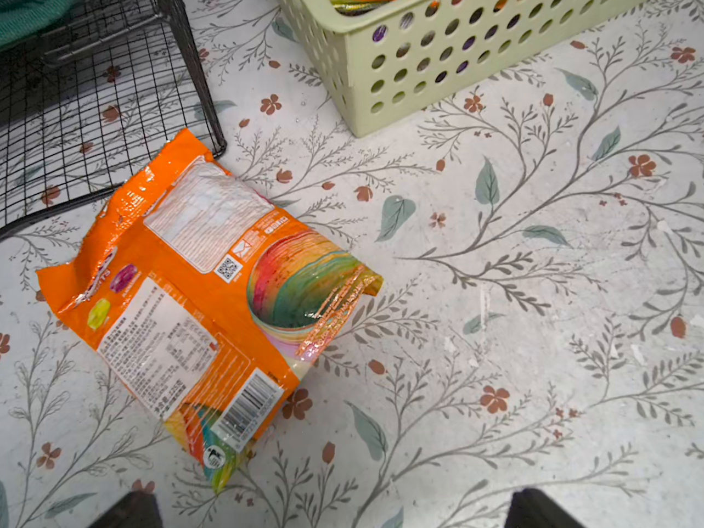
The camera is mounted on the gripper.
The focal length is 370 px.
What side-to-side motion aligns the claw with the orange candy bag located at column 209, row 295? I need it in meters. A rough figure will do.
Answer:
About 0.06 meters to the left, I think.
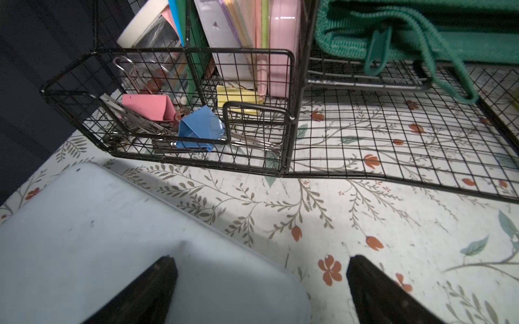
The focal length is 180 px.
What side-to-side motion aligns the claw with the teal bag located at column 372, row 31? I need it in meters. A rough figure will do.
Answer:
About 0.06 meters to the right, I think.
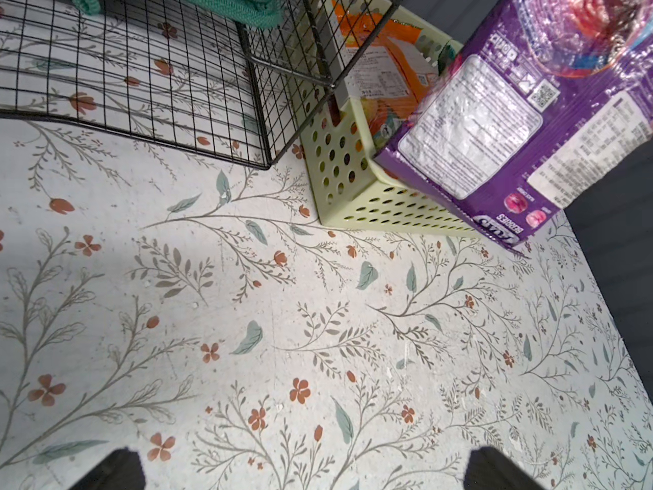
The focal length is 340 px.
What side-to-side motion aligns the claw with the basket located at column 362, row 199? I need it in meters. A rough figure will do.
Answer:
About 0.05 meters to the right, I think.
